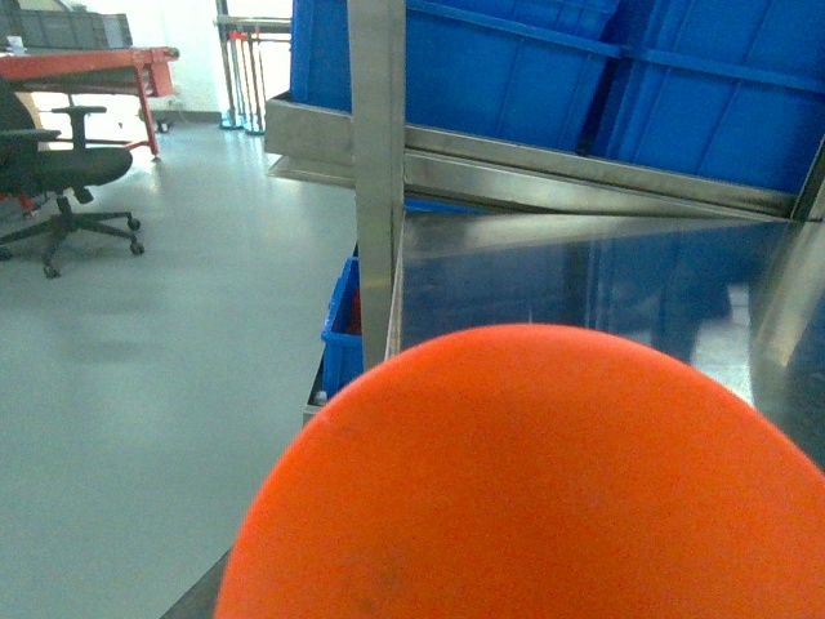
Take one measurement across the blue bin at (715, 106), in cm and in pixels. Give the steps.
True size ~ 15.2 cm
Edges: (703, 175), (723, 64)
Size in the image = sqrt((723 - 703)**2 + (175 - 64)**2) = 113 px
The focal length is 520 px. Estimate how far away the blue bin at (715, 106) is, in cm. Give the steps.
Distance from the camera = focal length * true size / size in the image = 520 * 15.2 / 113 = 69.9 cm
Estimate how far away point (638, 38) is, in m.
0.706
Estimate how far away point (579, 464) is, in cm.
6.4
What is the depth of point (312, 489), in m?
0.065
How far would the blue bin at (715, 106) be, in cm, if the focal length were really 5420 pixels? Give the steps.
Distance from the camera = focal length * true size / size in the image = 5420 * 15.2 / 113 = 729.1 cm
